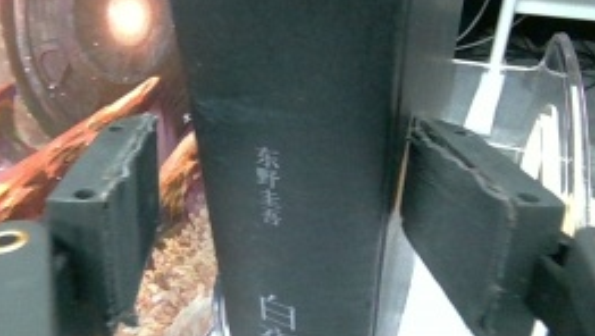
The range from the camera to point 85,144 is 6.8 inches.
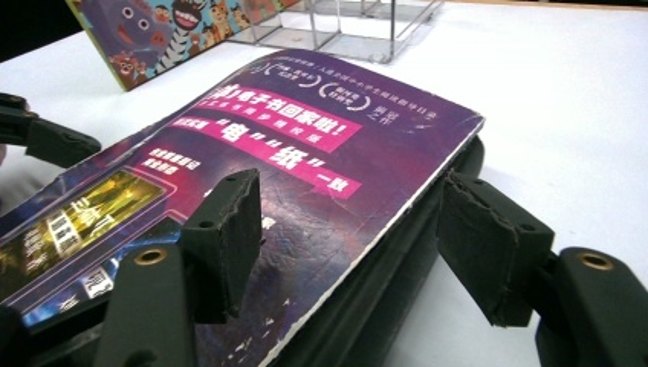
The range from the camera to point 543,228 is 2.7 inches.
